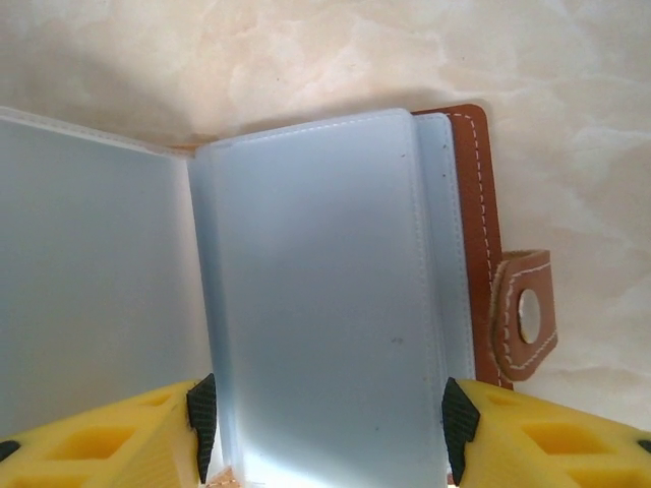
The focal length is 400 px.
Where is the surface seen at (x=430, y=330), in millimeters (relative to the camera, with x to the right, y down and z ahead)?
(25, 20, 97)

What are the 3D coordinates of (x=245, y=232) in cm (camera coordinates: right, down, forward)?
(-2.2, -0.4, 10.8)

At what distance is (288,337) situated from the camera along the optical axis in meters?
0.106

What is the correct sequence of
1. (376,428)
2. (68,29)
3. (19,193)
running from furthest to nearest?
(68,29) > (376,428) > (19,193)

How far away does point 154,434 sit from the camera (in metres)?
0.066

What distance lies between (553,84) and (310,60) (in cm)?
6.8

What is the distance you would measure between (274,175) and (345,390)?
5.9 cm

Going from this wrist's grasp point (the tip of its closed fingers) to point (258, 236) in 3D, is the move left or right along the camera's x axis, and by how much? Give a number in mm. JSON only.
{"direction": "left", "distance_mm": 18}

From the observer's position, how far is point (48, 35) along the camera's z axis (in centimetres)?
12.8

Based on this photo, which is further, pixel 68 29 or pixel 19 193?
pixel 68 29

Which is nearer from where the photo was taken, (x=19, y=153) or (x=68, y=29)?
(x=19, y=153)

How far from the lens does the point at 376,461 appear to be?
0.333 feet

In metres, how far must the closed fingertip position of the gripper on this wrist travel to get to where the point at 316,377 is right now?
0.011

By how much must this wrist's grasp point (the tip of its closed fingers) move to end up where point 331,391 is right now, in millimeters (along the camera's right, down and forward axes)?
(1, 2, 10)

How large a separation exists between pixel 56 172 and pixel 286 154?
0.172 feet

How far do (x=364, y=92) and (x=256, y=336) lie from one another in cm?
7.5

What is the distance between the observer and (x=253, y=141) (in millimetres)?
106

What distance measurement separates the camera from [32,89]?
0.130 meters

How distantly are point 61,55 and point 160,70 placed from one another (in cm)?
3.5

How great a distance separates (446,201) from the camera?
10.4 cm

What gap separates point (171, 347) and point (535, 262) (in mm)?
100

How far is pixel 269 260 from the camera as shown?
10.7 centimetres

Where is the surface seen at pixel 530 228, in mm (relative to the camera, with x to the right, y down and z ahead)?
(57, -6, 110)

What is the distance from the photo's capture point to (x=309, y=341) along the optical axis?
0.104 metres

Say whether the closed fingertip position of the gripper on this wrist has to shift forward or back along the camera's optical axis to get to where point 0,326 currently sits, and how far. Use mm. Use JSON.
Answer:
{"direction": "back", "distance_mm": 18}

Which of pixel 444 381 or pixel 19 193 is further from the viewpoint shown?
pixel 444 381

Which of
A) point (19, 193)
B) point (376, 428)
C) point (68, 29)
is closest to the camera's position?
point (19, 193)
